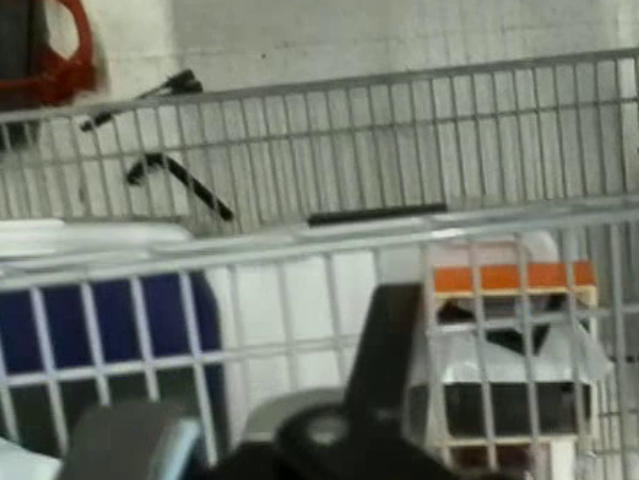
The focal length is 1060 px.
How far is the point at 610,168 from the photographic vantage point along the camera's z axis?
1127mm

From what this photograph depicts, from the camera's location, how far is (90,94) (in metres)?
1.208

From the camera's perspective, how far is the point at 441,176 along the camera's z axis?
1.156 metres

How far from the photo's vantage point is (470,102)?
113.8 centimetres

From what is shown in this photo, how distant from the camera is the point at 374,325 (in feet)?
0.458

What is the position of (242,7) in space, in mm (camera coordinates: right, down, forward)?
(-79, -248, 1168)

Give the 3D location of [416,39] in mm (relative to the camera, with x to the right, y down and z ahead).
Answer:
(105, -217, 1147)

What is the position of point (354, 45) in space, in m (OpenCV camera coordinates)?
(0.039, -0.210, 1.160)

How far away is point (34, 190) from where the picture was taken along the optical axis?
123.6 cm

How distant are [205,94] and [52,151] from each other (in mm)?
176

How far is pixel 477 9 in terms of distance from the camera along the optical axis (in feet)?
3.706

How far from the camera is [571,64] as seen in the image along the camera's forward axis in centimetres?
111.1

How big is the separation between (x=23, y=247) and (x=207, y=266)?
21.00 inches

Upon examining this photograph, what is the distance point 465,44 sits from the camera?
113.9 centimetres
